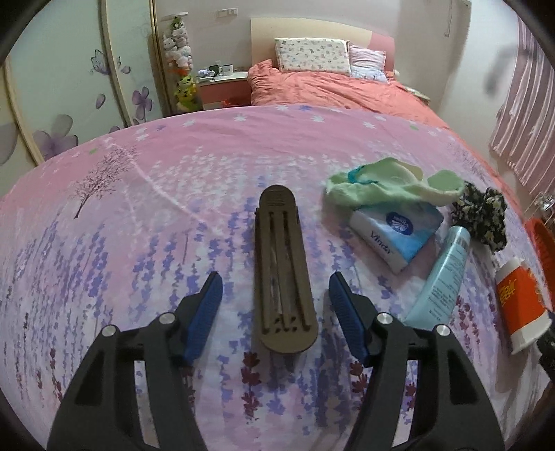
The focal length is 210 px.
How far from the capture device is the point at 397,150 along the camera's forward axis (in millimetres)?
231

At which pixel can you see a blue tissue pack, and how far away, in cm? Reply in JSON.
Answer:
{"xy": [395, 232], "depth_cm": 12.4}

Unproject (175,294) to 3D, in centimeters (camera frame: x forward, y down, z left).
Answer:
(11.8, 4.2, 6.3)

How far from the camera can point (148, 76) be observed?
46.80 inches

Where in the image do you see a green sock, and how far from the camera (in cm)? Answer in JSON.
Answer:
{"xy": [385, 184], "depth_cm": 13.6}

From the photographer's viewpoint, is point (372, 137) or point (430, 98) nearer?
point (372, 137)

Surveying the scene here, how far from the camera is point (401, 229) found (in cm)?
12.6

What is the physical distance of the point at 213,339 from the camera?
103 millimetres

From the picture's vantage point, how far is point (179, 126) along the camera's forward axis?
0.259m

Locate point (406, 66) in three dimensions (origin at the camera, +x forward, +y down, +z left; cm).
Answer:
(155.1, -181.9, -147.0)

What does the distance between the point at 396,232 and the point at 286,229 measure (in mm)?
73

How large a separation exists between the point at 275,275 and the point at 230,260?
3.4cm

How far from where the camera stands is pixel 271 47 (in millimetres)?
1349

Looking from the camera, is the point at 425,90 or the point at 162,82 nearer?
the point at 162,82

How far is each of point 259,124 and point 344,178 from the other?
148 mm

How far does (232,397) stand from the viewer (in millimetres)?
83

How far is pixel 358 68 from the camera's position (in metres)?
1.430

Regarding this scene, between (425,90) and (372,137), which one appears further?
(425,90)

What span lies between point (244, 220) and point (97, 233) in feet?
0.458

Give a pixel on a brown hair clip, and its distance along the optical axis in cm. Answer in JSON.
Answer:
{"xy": [283, 271], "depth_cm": 11.4}
